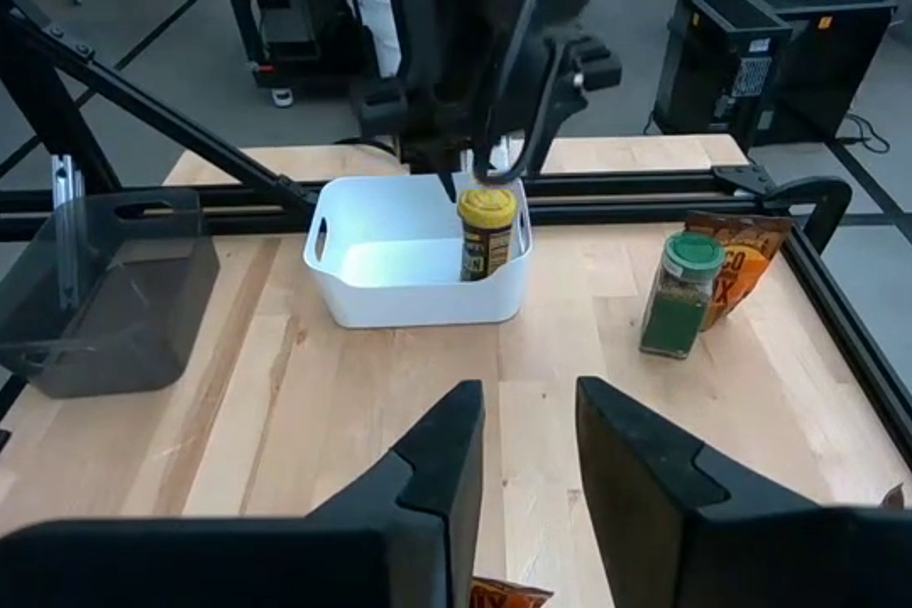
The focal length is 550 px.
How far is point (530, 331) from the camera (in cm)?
50.8
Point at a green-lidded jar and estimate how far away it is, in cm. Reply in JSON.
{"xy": [694, 253], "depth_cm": 41.6}
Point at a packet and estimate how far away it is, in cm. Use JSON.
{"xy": [750, 236], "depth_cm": 43.1}
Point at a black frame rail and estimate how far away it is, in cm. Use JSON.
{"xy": [264, 204], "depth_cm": 63.2}
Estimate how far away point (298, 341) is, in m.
0.506
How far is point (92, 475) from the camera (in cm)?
41.9
